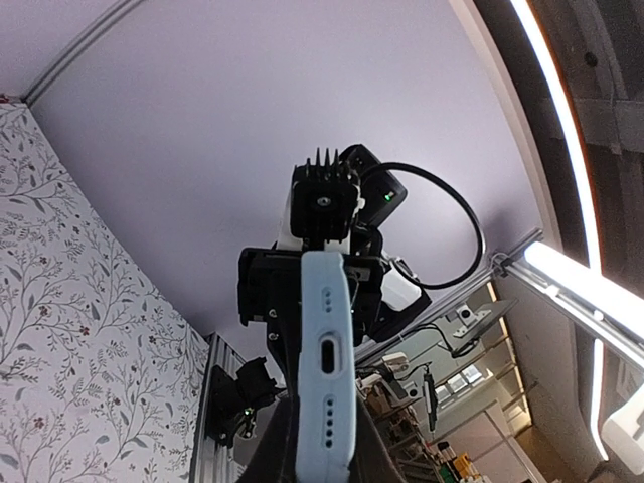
### Estimate the true distance between the spot at (182, 161) and the spot at (332, 102).
[A] 50 centimeters
[B] 34 centimeters
[C] 23 centimeters
B

### Find the depth of the spot at (115, 109).
[A] 60 centimeters
[B] 42 centimeters
A

### From the camera, how far is the spot at (332, 102)?
[A] 111 centimeters
[B] 68 centimeters
B

### How far does the camera sit from the spot at (182, 161)?
[A] 145 centimeters
[B] 67 centimeters
B

